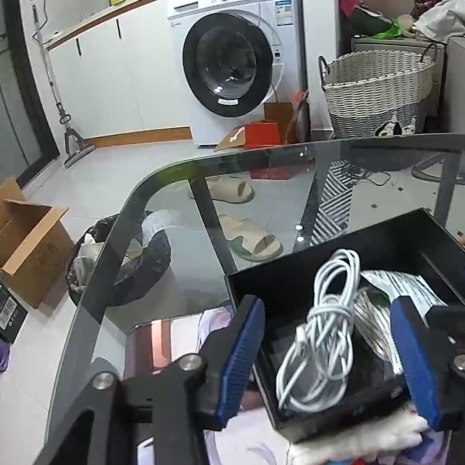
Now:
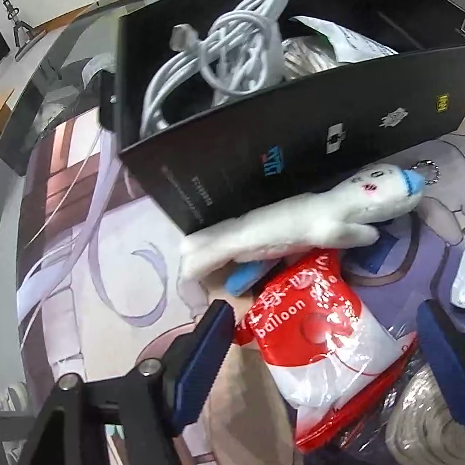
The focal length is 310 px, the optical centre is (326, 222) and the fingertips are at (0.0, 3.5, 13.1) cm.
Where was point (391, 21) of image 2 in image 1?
[430, 261]
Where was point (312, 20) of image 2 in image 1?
[374, 276]
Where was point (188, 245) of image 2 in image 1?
[296, 450]
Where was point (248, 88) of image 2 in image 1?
[341, 367]
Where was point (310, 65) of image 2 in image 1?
[374, 319]
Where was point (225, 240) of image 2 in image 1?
[324, 450]
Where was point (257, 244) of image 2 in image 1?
[345, 453]
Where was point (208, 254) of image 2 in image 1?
[314, 458]
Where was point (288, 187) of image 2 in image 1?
[362, 415]
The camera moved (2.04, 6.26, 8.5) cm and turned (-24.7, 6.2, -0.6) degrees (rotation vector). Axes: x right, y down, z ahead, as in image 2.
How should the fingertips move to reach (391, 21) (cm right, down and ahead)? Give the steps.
In image 1: (430, 261)
Lens distortion: too large to triangulate
Depth ≈ 18.2 cm
Right of the camera ≈ 4.6 cm
Down from the camera ≈ -14.2 cm
Offset = (right, down, depth) - fingertips = (4.6, -14.2, 18.2) - (0.0, 3.5, 13.1) = (4.6, -17.7, 5.1) cm
Between the fingers? no
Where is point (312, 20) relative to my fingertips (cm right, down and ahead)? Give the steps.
In image 1: (374, 276)
Lens distortion: too large to triangulate
Depth ≈ 16.2 cm
Right of the camera ≈ -0.9 cm
Down from the camera ≈ -12.4 cm
Offset = (right, down, depth) - fingertips = (-0.9, -12.4, 16.2) - (0.0, 3.5, 13.1) = (-0.9, -15.9, 3.1) cm
Between the fingers? no
